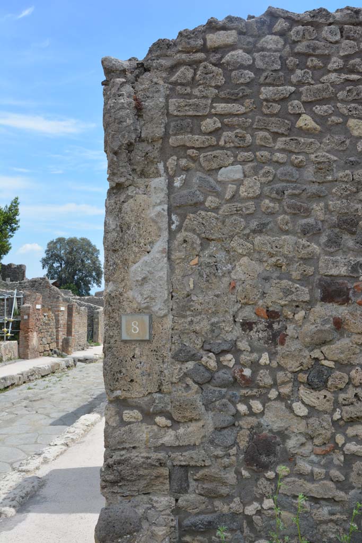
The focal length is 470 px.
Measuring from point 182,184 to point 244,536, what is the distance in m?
2.08

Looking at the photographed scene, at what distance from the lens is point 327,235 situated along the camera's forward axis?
285cm

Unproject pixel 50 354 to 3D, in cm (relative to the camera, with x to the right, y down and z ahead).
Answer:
(-465, 295, 1680)

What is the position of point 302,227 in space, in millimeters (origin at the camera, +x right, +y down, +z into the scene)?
(729, -263, 2836)

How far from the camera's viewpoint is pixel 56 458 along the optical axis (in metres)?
5.04

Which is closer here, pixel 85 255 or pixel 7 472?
pixel 7 472

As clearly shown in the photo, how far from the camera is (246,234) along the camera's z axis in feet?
9.35

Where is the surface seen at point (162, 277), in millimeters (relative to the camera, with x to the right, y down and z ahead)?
(-108, 37, 2834)

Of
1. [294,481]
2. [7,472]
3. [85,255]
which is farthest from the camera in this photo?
[85,255]

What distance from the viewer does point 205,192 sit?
289 cm

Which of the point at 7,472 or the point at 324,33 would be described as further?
the point at 7,472

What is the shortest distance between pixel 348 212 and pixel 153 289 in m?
1.26

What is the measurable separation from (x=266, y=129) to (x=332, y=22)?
2.63ft

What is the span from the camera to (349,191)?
113 inches

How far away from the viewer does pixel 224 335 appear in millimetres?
2789

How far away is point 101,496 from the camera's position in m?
3.99

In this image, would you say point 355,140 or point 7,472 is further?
point 7,472

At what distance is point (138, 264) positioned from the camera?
2.88m

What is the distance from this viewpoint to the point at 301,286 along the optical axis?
9.20ft

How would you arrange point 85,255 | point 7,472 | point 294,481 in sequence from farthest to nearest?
point 85,255, point 7,472, point 294,481

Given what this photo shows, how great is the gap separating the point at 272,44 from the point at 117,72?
3.24ft

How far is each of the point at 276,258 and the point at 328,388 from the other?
0.82m

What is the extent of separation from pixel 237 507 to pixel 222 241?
1529 mm
